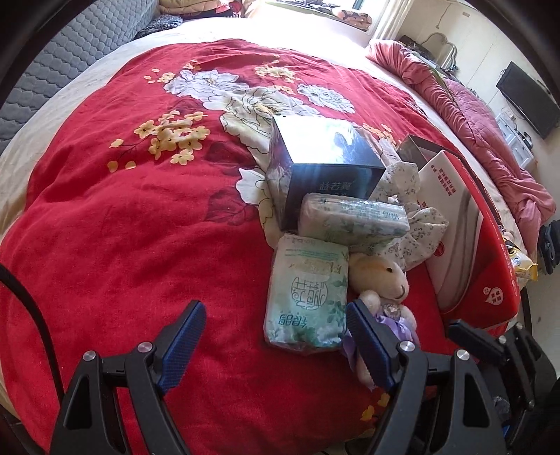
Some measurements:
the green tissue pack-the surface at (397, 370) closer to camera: the surface at (397, 370)
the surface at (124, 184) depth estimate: 15 centimetres
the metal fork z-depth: metal fork not found
